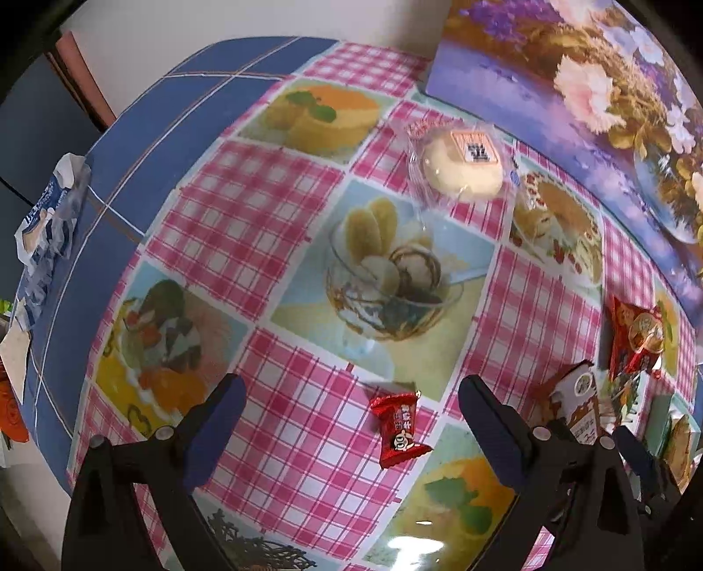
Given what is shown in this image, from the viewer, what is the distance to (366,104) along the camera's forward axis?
20.8 cm

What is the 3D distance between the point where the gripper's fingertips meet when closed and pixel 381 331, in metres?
0.04

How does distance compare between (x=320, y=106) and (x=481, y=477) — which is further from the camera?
(x=320, y=106)

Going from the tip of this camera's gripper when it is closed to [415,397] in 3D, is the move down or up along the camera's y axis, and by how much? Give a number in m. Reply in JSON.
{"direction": "down", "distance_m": 0.019}

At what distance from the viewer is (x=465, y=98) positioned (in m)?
0.20

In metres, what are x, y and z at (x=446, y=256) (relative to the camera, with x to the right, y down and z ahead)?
(0.064, -0.030, 0.169)

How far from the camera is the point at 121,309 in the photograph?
15.9 cm

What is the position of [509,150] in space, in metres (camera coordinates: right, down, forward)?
(0.154, -0.146, 0.198)

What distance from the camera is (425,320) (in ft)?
0.52

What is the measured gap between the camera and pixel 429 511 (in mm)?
129

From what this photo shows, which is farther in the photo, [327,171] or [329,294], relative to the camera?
[327,171]

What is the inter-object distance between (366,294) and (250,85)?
0.927ft

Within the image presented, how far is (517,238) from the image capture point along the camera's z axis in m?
0.17

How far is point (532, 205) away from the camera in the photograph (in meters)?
0.18

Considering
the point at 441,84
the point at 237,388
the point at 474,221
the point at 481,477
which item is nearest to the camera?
the point at 237,388

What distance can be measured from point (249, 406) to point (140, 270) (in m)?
0.14

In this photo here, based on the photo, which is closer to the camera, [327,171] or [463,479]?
[463,479]

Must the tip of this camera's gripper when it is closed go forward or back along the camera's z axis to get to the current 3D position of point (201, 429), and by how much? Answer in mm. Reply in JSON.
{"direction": "back", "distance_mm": 61}

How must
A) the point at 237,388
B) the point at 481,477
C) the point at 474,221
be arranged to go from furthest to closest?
the point at 474,221
the point at 481,477
the point at 237,388

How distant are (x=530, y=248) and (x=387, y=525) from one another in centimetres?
22.2

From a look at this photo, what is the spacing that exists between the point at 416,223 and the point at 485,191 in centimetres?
5.4

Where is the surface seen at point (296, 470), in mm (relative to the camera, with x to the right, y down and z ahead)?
(-32, 101, 136)

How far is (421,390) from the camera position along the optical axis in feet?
0.49

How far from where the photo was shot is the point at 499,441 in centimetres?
7.2

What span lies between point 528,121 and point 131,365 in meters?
0.41

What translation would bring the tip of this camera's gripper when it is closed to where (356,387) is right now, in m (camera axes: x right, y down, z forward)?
(0.004, 0.014, 0.019)

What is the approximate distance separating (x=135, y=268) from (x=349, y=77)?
0.937ft
